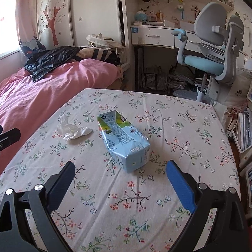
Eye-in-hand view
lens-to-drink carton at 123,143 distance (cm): 18.3
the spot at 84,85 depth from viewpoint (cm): 48.0
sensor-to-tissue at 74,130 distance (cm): 25.6
